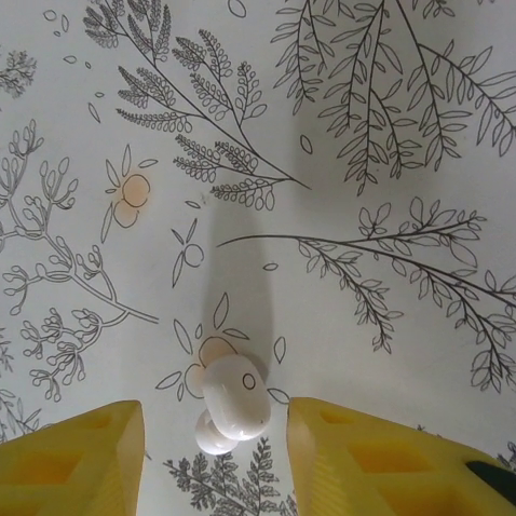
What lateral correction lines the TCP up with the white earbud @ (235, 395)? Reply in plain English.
0.6 cm right, more or less.
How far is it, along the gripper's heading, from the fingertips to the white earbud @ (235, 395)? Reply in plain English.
1.9 cm.
